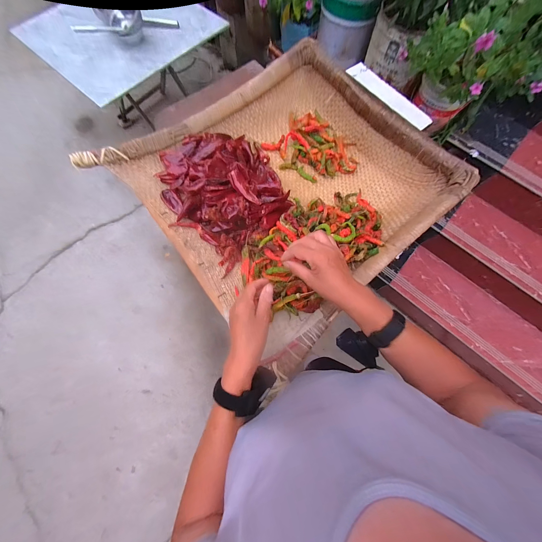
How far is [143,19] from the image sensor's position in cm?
108.4

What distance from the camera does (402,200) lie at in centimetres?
58.0

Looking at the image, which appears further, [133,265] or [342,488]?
[133,265]

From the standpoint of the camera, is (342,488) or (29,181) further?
(29,181)

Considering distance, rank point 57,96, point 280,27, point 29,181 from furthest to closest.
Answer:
1. point 57,96
2. point 29,181
3. point 280,27

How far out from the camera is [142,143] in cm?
56.7

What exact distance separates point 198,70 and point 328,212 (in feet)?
6.850

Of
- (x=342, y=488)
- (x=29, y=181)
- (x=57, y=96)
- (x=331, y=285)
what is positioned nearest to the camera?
(x=342, y=488)

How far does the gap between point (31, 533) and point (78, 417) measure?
0.410 m

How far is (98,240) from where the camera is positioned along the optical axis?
1361mm

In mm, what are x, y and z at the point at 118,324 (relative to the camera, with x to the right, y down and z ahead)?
(-797, 277, 1204)

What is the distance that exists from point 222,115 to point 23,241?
1.481 meters

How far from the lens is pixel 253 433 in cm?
26.9

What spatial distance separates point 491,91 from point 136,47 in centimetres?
161.2

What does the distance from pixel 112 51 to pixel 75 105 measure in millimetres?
872

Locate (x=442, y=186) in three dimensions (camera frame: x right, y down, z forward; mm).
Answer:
(392, -194, 530)

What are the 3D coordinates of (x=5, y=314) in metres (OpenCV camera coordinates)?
(-1.349, 0.221, 1.177)

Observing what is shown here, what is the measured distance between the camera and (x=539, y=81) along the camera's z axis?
75.5 cm

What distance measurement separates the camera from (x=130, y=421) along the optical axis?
1072 mm

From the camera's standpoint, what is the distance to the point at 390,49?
3.167 feet

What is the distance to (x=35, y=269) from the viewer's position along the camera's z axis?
126.2 cm

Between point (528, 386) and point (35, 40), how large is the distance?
2870mm

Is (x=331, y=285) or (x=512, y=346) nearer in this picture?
(x=331, y=285)
